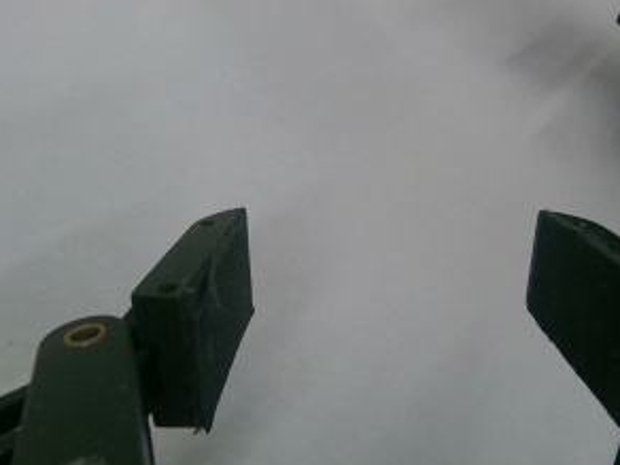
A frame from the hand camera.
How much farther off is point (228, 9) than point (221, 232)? Approximately 5.3 inches.
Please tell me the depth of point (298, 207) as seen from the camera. Approximately 7.3 inches.
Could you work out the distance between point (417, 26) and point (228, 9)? Approximately 4.6 inches.
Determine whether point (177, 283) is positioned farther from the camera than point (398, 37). No.
